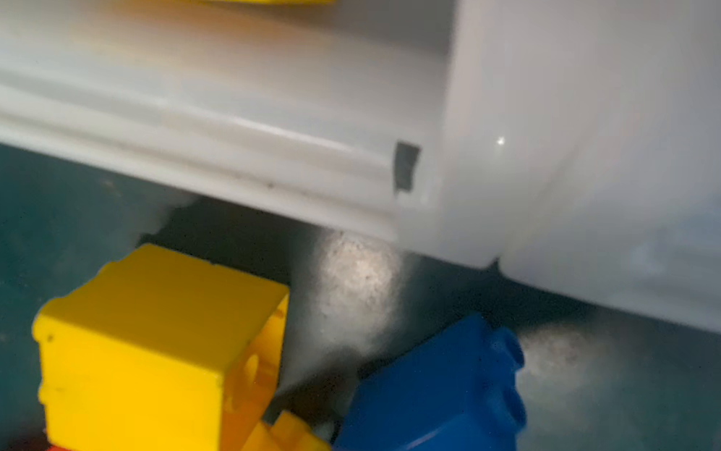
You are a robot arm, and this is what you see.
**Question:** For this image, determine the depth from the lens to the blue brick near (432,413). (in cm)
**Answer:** The camera is separated from the blue brick near (432,413) by 9.4 centimeters.

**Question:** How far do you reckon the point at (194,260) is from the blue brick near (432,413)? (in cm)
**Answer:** A straight line from the point at (194,260) to the blue brick near (432,413) would be 6.8 centimeters long.

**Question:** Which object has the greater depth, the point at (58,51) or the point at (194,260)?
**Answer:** Comparing the point at (58,51) with the point at (194,260), the object at greater depth is the point at (194,260).

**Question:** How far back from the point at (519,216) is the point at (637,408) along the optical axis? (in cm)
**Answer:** Measured from the camera, the point at (637,408) sits behind the point at (519,216) by 5.7 centimeters.

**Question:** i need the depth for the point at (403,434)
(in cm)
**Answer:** Relative to the camera, the point at (403,434) sits at a depth of 9.6 centimeters.

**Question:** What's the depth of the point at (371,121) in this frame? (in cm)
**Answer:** The camera is separated from the point at (371,121) by 6.0 centimeters.

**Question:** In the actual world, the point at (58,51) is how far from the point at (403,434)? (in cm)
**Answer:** A straight line from the point at (58,51) to the point at (403,434) would be 8.1 centimeters long.

